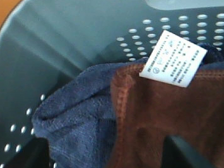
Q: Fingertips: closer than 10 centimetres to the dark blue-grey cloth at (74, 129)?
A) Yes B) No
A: A) Yes
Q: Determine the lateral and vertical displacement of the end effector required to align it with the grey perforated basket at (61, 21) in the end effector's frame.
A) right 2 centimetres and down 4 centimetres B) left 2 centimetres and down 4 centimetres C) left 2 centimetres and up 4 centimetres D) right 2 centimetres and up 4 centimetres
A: C) left 2 centimetres and up 4 centimetres
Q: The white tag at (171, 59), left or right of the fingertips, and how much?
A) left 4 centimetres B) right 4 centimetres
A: B) right 4 centimetres
